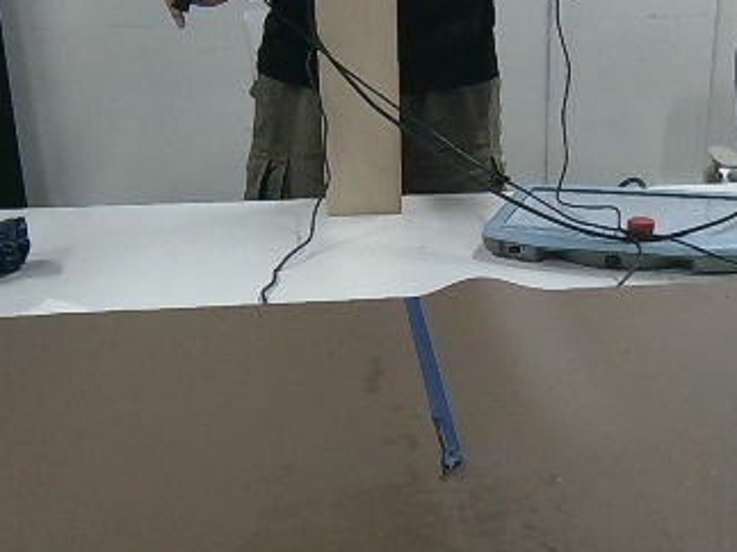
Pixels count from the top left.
- At what distance from the camera does the surface at [525, 436] appear? No need to be exact.
- About 527 mm
- Give the 3D distance separating the surface at [635, 101] and the surface at [58, 507]. No need to be exact.
- About 2364 mm
- Which one is closer up, the surface at [167, 407] or the surface at [635, 101]?
- The surface at [167, 407]
- Calculate the distance from the surface at [51, 455] to the surface at [703, 80]. No need to be exact.
- About 2398 mm
